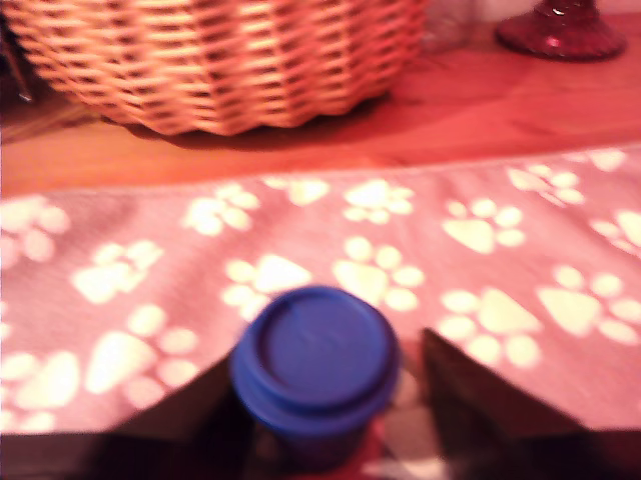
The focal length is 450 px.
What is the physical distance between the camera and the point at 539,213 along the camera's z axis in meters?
0.189

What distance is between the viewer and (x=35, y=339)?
5.81 inches

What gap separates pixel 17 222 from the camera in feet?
0.561

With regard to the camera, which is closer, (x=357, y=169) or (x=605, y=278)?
(x=605, y=278)

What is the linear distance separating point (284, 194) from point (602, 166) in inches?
5.89

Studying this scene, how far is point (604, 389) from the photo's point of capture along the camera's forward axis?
131 mm

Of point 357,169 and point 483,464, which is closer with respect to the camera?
point 483,464

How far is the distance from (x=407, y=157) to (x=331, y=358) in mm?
157

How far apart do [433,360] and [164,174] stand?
0.552 feet

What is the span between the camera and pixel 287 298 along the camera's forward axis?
0.345ft

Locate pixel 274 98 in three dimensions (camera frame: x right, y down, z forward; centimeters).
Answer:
(-2.3, -7.0, 21.6)

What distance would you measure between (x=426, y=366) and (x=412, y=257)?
6.2cm

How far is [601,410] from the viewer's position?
126 millimetres

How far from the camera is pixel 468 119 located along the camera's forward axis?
25.7cm

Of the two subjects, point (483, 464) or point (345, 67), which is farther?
point (345, 67)

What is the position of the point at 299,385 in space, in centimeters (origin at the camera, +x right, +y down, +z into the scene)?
(-0.5, 2.8, 9.0)

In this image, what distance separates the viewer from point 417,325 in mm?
150
